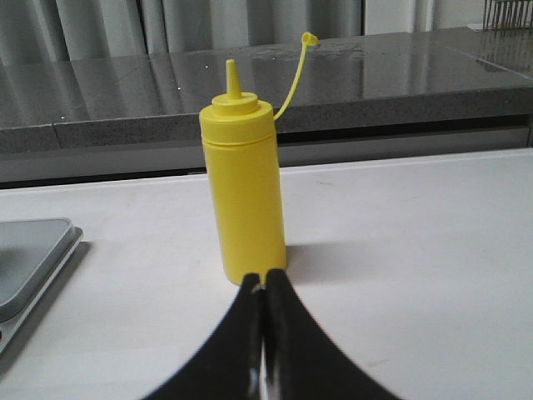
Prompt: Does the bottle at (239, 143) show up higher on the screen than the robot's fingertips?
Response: yes

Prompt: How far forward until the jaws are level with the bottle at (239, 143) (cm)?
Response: 22.1

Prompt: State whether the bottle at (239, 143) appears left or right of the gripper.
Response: left

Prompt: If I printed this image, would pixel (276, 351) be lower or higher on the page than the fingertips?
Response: lower

